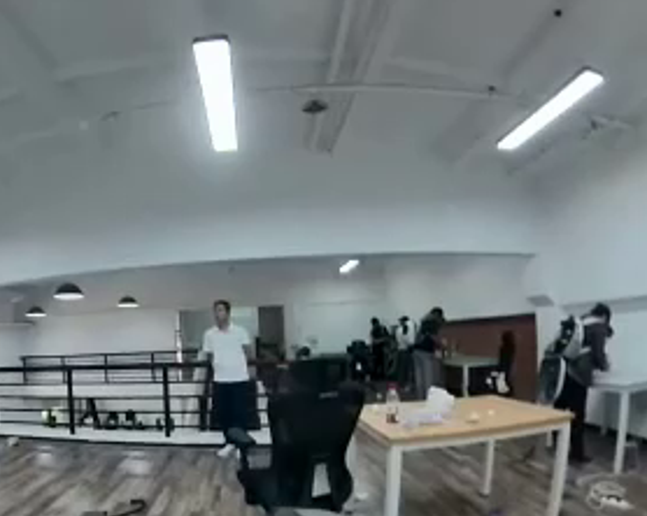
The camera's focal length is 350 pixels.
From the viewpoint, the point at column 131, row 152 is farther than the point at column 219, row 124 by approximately 4.1 feet.
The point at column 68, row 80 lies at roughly 8.7 feet from the camera.
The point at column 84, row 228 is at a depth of 11.6 feet.
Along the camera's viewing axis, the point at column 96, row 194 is 11.9 feet out.
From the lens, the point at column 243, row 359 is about 11.3 feet away.
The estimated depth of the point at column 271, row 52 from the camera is 9.9 feet.
